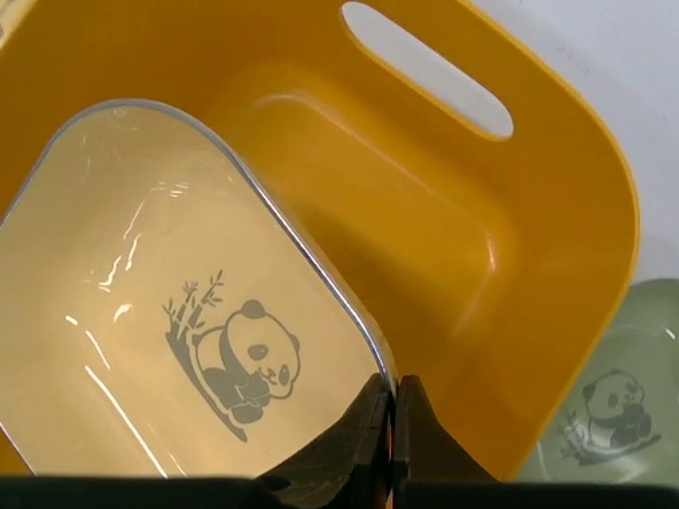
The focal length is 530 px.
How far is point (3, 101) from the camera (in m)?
0.17
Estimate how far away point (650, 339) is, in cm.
29.6
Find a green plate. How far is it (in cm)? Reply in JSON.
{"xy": [664, 407], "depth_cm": 30.1}
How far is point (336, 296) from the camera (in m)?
0.16
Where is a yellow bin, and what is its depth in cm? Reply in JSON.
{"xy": [486, 247], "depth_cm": 28.1}
